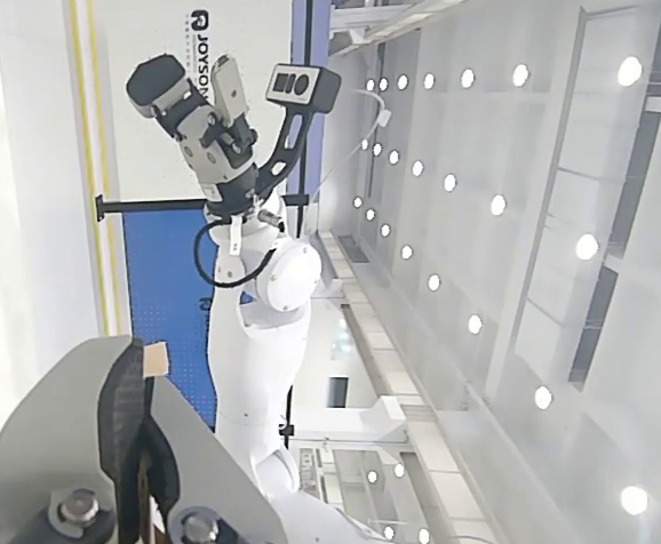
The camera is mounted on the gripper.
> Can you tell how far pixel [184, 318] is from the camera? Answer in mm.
About 3361 mm
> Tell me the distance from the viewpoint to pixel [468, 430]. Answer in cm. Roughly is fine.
About 646 cm
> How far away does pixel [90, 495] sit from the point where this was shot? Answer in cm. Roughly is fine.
About 8 cm
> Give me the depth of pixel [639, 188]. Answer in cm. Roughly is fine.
About 544 cm
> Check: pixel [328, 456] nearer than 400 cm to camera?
No
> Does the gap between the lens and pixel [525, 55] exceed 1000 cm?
No
